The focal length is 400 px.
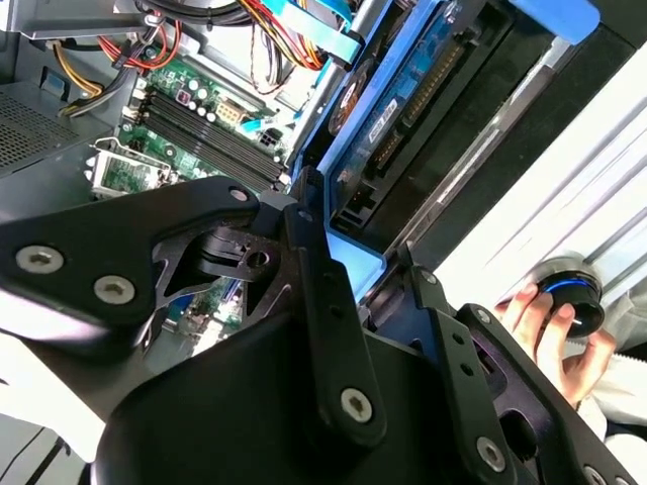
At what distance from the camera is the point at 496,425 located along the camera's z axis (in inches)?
2.97

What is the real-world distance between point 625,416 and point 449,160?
2.298 ft

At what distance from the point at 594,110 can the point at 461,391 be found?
347mm

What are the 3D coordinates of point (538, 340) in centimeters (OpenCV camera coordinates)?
(20.6, 9.5, 37.8)

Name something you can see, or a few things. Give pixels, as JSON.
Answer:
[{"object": "blue ring", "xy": [569, 298]}]

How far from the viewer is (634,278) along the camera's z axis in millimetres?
397

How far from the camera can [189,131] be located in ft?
1.18

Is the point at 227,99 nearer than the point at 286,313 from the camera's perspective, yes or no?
No

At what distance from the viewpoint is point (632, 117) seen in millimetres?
327

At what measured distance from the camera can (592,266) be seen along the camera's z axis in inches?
15.58

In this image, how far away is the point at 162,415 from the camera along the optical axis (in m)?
0.06

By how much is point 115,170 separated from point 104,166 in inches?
0.65

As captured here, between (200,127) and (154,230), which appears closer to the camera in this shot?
(154,230)

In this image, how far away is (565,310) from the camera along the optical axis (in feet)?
1.18

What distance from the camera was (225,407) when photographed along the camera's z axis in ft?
0.20

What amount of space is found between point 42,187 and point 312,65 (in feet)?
0.77

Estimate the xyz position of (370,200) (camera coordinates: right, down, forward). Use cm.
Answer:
(1.7, -1.4, 13.9)

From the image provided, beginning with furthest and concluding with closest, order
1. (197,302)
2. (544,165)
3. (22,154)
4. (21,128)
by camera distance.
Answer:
(197,302) → (544,165) → (21,128) → (22,154)
